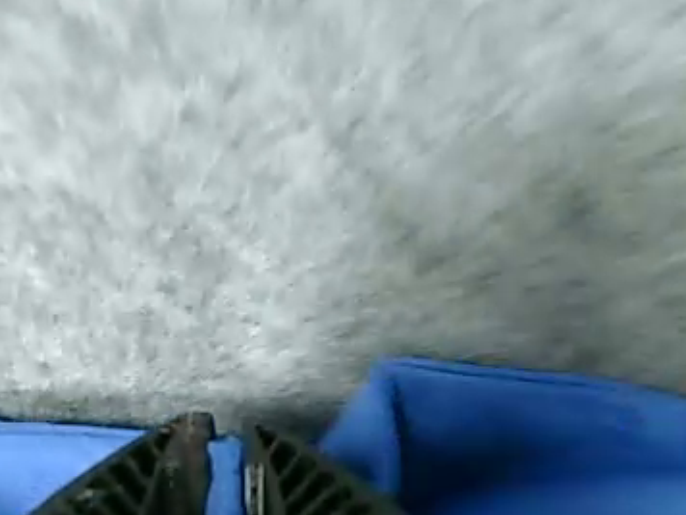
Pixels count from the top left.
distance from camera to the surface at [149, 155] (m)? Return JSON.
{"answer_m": 0.128}

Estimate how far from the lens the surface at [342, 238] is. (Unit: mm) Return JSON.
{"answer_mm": 136}

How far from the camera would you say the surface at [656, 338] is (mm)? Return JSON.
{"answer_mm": 146}

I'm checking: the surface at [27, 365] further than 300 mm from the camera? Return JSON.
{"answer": false}

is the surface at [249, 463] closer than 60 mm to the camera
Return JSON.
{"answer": false}

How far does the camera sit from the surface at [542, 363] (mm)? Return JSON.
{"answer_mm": 145}

